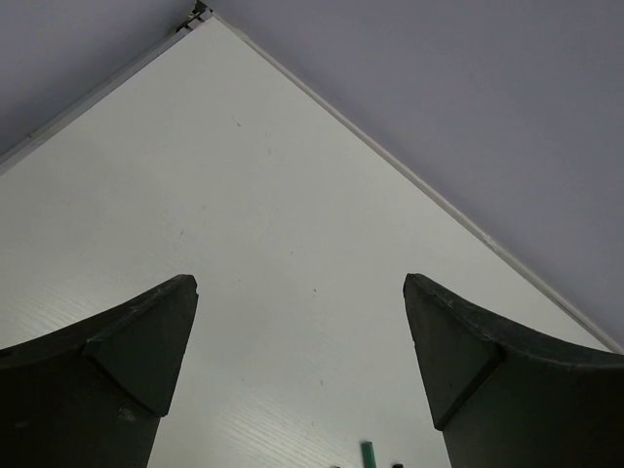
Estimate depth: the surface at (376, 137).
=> That's 627 mm.
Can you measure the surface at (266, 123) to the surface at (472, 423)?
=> Straight line: 496 mm.
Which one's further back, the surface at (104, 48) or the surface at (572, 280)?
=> The surface at (572, 280) is further away.
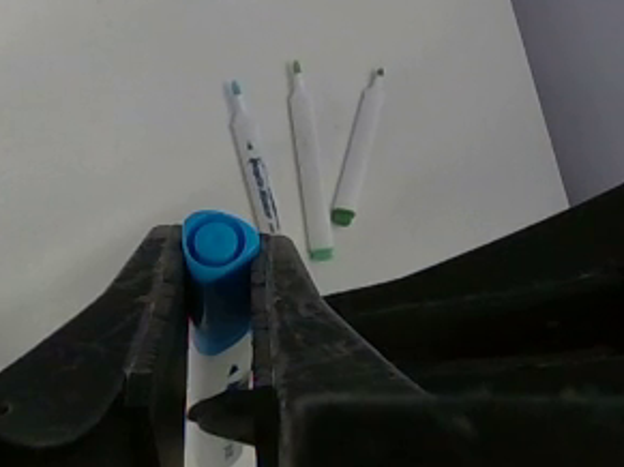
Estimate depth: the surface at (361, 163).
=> That's 507 mm.
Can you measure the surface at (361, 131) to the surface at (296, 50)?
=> Straight line: 69 mm.
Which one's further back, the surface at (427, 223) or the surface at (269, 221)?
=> The surface at (427, 223) is further away.
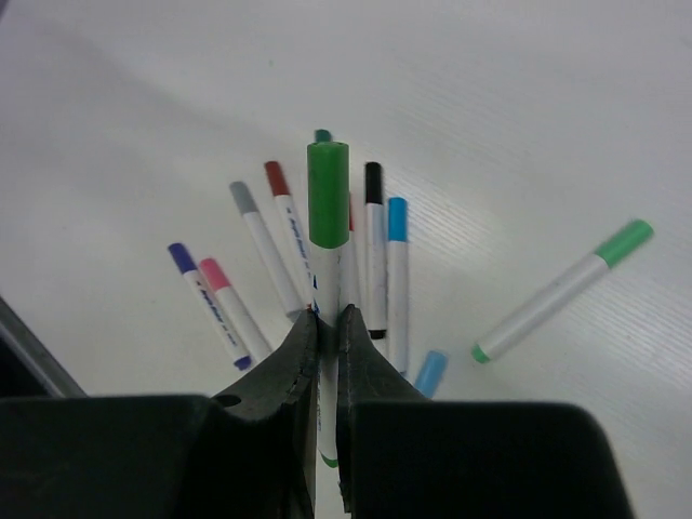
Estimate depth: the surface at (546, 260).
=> That's 257 mm.
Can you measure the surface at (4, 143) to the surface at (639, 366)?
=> Straight line: 613 mm.
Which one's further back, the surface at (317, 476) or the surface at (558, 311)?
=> The surface at (558, 311) is further away.
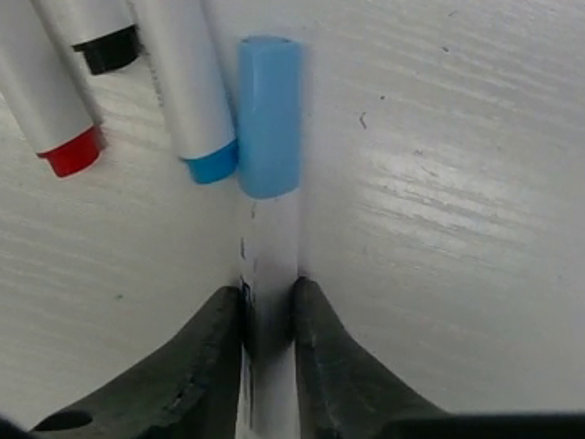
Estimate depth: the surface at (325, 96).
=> That's 132 mm.
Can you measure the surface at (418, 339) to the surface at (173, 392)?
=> Straight line: 86 mm.
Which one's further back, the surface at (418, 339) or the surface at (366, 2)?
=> The surface at (418, 339) is further away.
